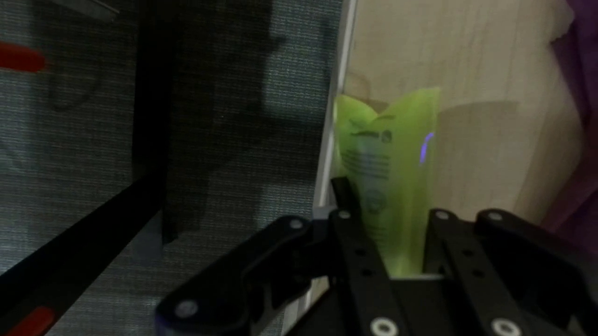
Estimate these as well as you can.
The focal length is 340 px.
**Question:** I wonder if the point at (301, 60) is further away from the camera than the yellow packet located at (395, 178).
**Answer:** Yes

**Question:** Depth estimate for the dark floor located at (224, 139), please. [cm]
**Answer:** 96.5 centimetres

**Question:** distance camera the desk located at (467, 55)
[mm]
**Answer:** 167 millimetres

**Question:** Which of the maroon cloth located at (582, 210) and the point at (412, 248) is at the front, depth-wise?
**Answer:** The point at (412, 248)

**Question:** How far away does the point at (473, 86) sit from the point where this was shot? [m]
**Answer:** 0.170 metres

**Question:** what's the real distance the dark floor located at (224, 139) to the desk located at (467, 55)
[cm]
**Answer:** 85.2 centimetres

